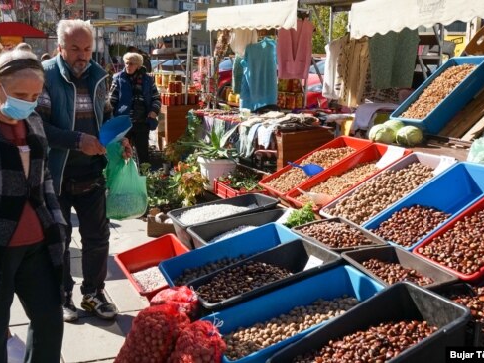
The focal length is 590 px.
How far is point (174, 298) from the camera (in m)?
3.150
